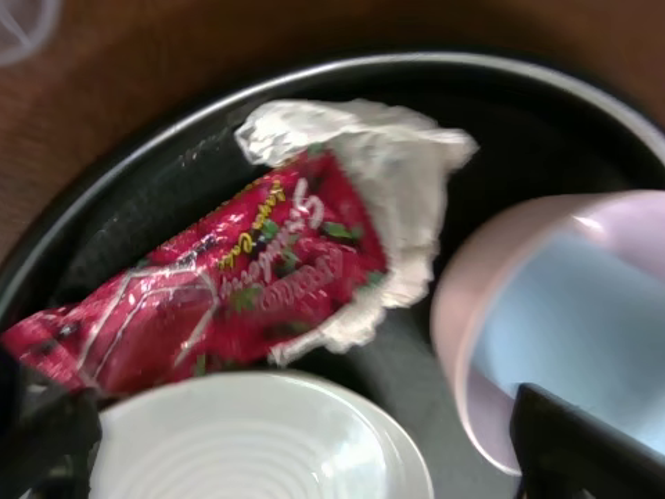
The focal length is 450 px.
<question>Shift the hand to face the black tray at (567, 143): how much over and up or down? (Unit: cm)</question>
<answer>10.9cm to the right, 3.0cm up</answer>
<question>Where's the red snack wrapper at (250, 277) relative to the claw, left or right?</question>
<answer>left</answer>
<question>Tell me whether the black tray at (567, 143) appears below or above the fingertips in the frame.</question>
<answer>above</answer>
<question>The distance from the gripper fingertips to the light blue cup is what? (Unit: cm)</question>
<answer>approx. 10.2cm</answer>
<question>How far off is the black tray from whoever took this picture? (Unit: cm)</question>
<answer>approx. 18.7cm</answer>
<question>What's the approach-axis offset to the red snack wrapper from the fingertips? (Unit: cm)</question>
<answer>approx. 6.9cm</answer>
